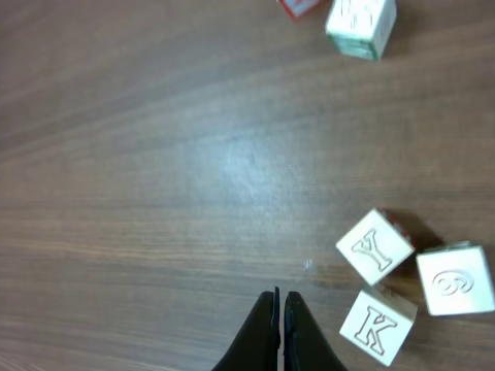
Suppose the image is cut in two down the middle and only the right piece is saved. Is the green-faced cube at (361, 19) in the saved piece?
yes
Facing the camera, which way do I nudge the green-faced cube at (361, 19) so it gets nearer the numbered cube at (455, 276), my left or right?
left
If you convert top-origin pixel y to y-up coordinates using y' = height - y, which has the larger y', the green-faced cube at (361, 19) or the numbered cube at (455, 276)?
the green-faced cube
